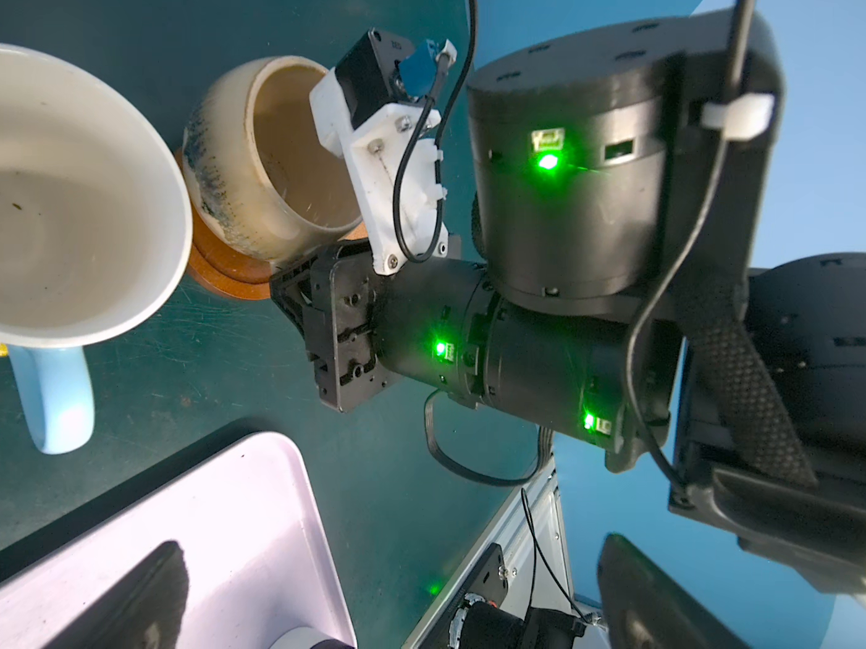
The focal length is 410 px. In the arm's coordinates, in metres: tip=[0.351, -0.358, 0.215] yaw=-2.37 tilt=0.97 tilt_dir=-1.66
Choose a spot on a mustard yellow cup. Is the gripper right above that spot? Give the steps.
Mustard yellow cup: at (248, 165)
Going straight down, the gripper lands at: (111, 447)
Gap right in the picture ≈ 0.025 m
Gap up in the picture ≈ 0.130 m
Picture right, in the arm's axes = (cos(yaw), sin(yaw)) = (cos(-2.37), sin(-2.37)) = (-0.717, -0.697)
Picture up, in the arm's axes = (-sin(yaw), cos(yaw)) = (0.697, -0.717)
Move = gap right * picture right + gap up * picture up = 0.025 * (-0.717, -0.697) + 0.130 * (0.697, -0.717) = (0.073, -0.111) m
Goal = tip + move = (0.351, -0.358) + (0.073, -0.111) = (0.424, -0.469) m
Length of the move = sqrt(0.073^2 + (-0.111)^2) = 0.133 m
Lined up (within 0.02 m)? 0.133 >= 0.02, so no
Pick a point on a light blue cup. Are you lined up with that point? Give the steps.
Light blue cup: at (12, 197)
Going straight down, the gripper lands at: (111, 447)
Gap right in the picture ≈ -0.050 m
Gap up in the picture ≈ 0.113 m
Picture right, in the arm's axes = (cos(yaw), sin(yaw)) = (cos(-2.37), sin(-2.37)) = (-0.717, -0.697)
Picture up, in the arm's axes = (-sin(yaw), cos(yaw)) = (0.697, -0.717)
Move = gap right * picture right + gap up * picture up = -0.050 * (-0.717, -0.697) + 0.113 * (0.697, -0.717) = (0.115, -0.046) m
Goal = tip + move = (0.351, -0.358) + (0.115, -0.046) = (0.466, -0.404) m
Length of the move = sqrt(0.115^2 + (-0.046)^2) = 0.124 m
Lined up (within 0.02 m)? 0.124 >= 0.02, so no
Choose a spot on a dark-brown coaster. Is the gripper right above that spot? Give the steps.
Dark-brown coaster: at (223, 267)
Going straight down, the gripper lands at: (111, 447)
Gap right in the picture ≈ 0.053 m
Gap up in the picture ≈ 0.099 m
Picture right, in the arm's axes = (cos(yaw), sin(yaw)) = (cos(-2.37), sin(-2.37)) = (-0.717, -0.697)
Picture up, in the arm's axes = (-sin(yaw), cos(yaw)) = (0.697, -0.717)
Move = gap right * picture right + gap up * picture up = 0.053 * (-0.717, -0.697) + 0.099 * (0.697, -0.717) = (0.031, -0.108) m
Goal = tip + move = (0.351, -0.358) + (0.031, -0.108) = (0.382, -0.466) m
Length of the move = sqrt(0.031^2 + (-0.108)^2) = 0.112 m
Lined up (within 0.02 m)? 0.112 >= 0.02, so no
